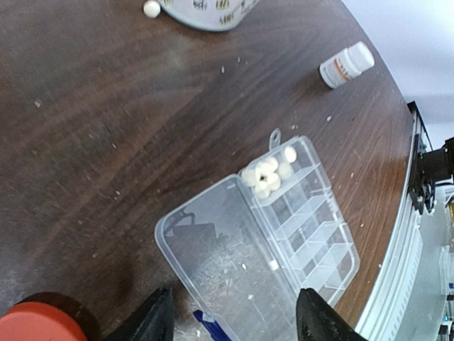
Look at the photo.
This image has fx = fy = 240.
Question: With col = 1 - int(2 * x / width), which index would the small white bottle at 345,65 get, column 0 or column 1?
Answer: column 0

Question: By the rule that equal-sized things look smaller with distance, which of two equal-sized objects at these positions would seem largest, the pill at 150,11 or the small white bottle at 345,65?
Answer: the pill

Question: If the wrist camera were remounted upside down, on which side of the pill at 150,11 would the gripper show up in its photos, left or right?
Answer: left

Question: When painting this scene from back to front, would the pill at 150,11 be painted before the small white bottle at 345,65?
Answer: no

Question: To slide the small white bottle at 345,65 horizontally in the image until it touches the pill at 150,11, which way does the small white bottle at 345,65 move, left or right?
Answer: left

